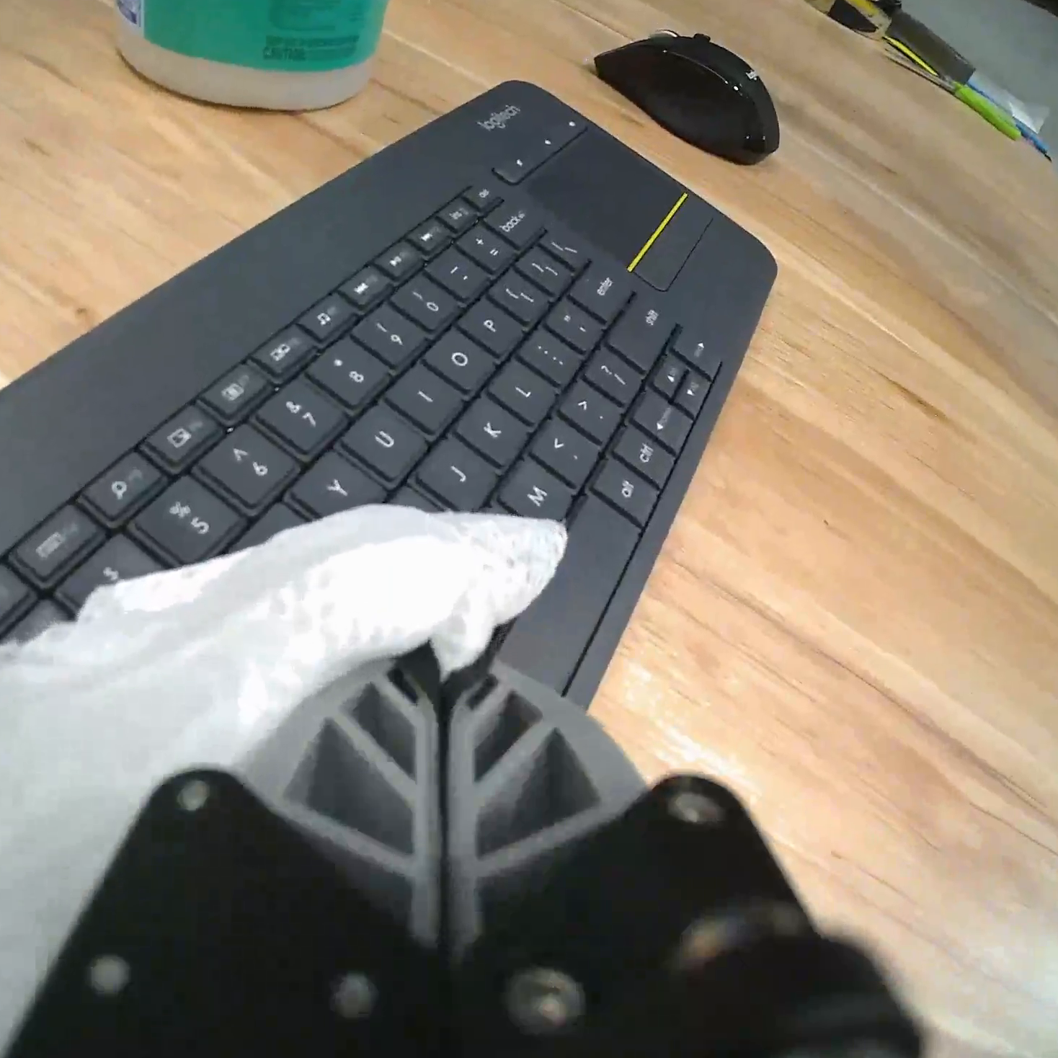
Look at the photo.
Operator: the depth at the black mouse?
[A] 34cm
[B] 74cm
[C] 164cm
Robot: [A]
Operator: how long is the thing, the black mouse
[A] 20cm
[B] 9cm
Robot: [B]
